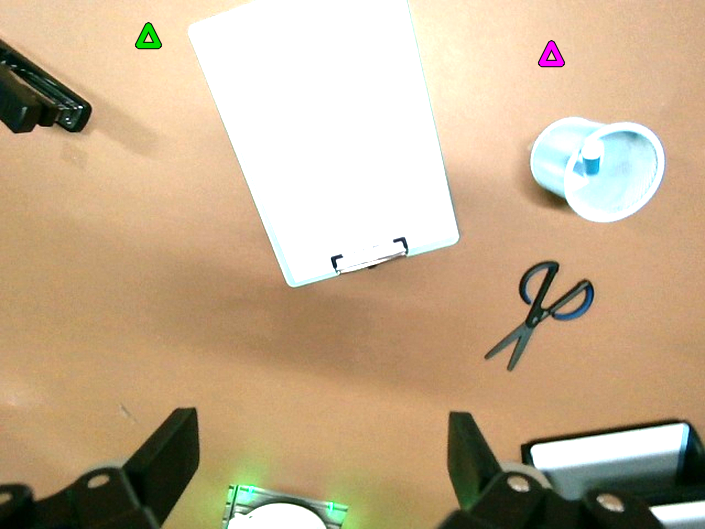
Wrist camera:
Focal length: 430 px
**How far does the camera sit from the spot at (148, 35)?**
17.4 inches.

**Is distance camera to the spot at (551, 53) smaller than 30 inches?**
Yes.

